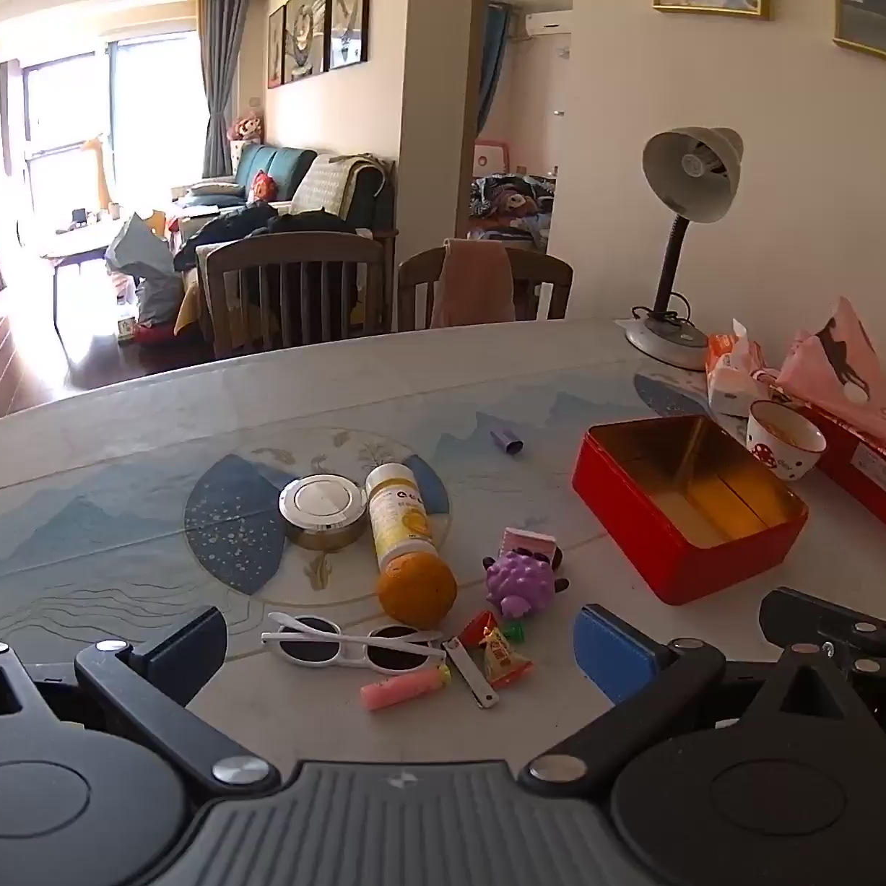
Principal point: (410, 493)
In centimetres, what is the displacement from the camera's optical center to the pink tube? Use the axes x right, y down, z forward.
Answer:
(0.3, 13.0, 32.7)
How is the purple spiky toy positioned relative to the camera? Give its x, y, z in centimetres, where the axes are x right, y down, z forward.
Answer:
(8.3, 7.1, 36.3)
